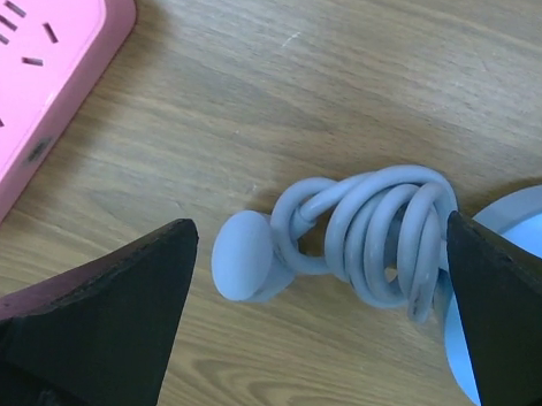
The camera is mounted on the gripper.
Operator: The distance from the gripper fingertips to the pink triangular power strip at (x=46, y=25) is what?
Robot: About 0.128 metres
